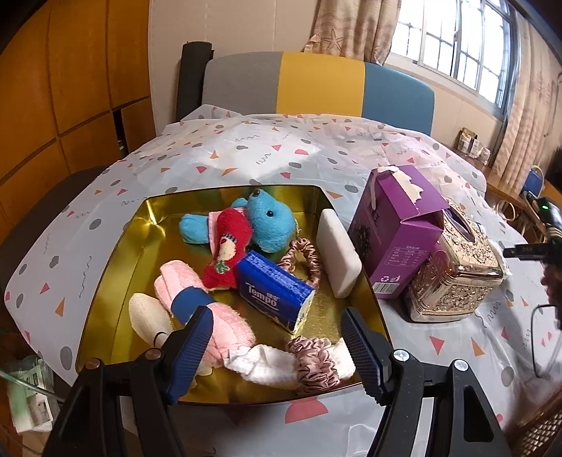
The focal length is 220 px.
### Do you see a gold tin tray anywhere? (Y/N)
Y

### Give the pixel coordinates of the red plush.
(228,250)

### How far is the spot at pixel (128,387) to the blue teddy at (272,221)? Measure in millimeters. A rough figure will do. Say it as you would aloud.
two hundred twenty-eight millimetres

